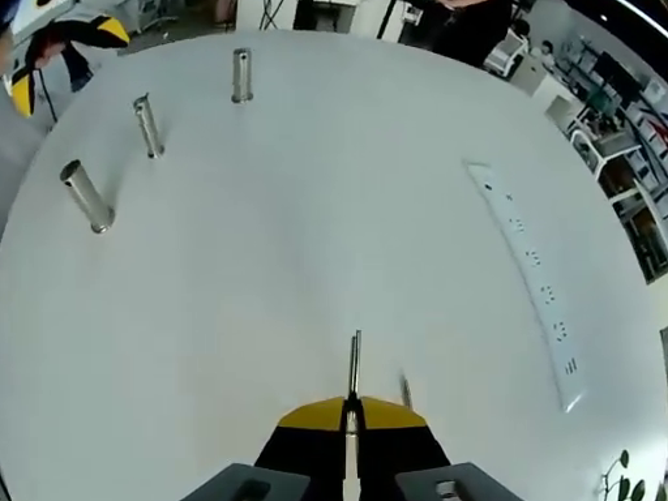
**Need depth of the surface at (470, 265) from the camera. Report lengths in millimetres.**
217 mm.

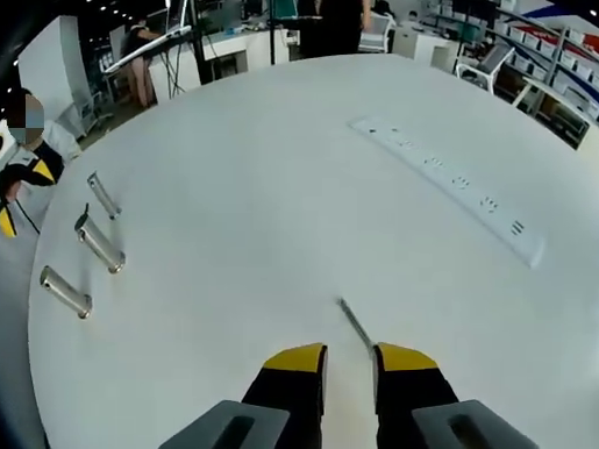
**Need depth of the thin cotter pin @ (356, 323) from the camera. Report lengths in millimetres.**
151 mm.

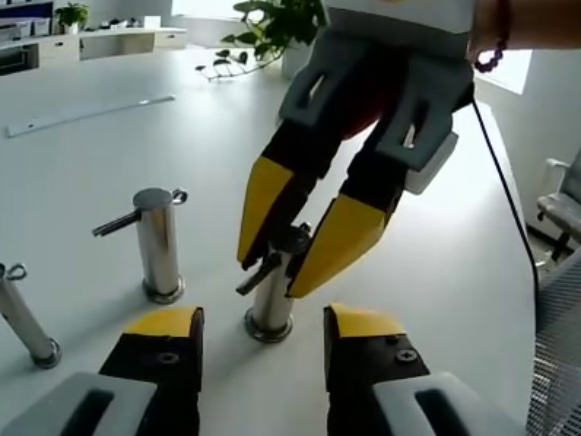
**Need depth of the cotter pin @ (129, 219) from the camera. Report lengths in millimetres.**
124 mm.

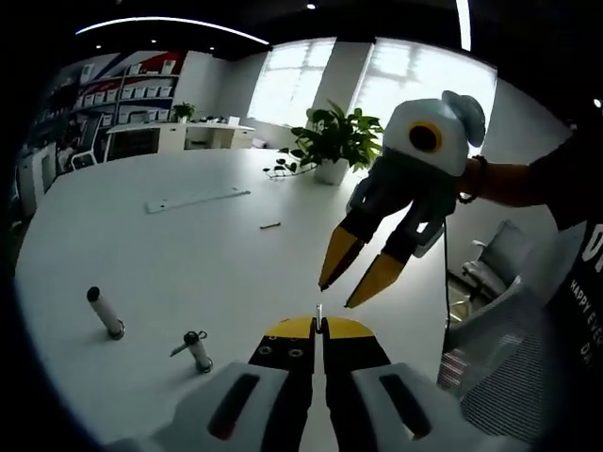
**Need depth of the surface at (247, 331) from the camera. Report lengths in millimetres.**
199 mm.

